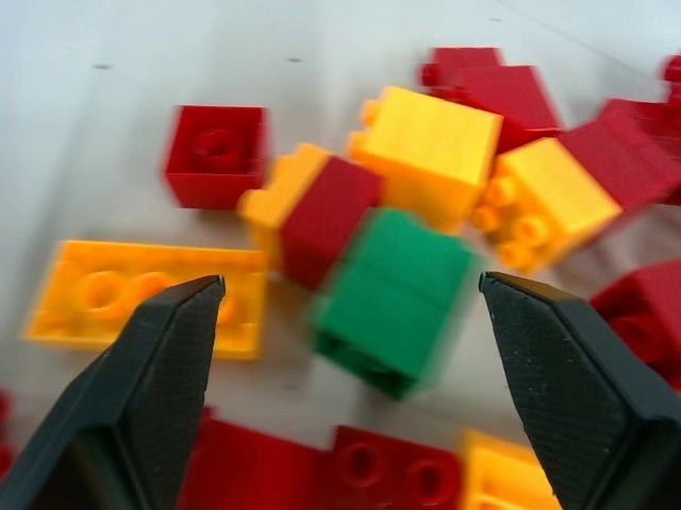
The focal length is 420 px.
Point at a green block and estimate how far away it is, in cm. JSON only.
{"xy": [396, 247], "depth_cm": 10.9}
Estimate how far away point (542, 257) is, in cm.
13.0
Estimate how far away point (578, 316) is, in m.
0.07
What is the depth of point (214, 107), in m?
0.14
